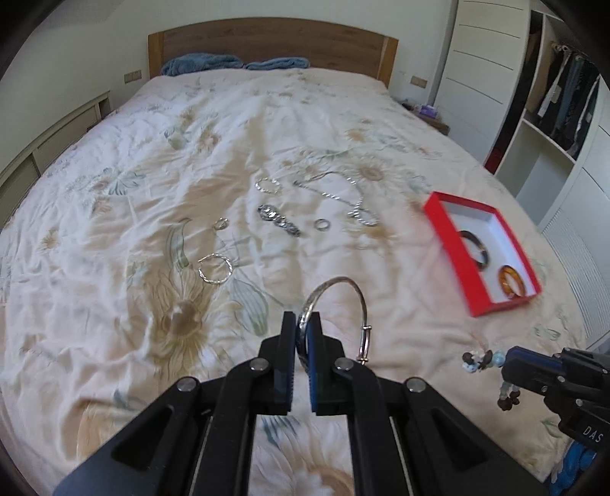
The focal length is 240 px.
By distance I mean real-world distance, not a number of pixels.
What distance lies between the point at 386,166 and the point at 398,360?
0.38 meters

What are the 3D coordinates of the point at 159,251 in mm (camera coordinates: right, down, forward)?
(-163, -6, 233)

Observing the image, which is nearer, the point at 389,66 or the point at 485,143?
the point at 485,143

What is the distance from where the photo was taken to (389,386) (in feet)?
0.23

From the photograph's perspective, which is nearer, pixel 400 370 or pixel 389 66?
pixel 400 370

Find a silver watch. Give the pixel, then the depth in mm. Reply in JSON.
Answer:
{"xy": [277, 219], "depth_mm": 312}

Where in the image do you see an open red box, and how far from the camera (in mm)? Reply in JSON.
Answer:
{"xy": [481, 254], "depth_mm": 314}

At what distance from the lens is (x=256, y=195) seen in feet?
1.10

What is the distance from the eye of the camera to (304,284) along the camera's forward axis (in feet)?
0.83

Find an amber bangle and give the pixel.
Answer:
[512,281]

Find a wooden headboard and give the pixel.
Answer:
(272, 42)

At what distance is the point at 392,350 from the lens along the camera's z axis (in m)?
0.21

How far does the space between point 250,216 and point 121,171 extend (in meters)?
0.35

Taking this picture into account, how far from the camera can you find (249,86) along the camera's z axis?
2.695 feet

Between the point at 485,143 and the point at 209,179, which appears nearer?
the point at 209,179

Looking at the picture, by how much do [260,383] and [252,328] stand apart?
0.14 m

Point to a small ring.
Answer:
[221, 223]

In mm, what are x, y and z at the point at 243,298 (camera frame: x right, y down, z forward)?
(-59, 43, 230)

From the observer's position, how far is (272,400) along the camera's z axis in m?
0.07

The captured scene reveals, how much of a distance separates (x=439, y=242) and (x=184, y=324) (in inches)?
14.11

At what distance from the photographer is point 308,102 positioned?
722mm

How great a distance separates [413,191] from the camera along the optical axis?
1.265ft

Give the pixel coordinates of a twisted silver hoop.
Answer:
(214, 269)
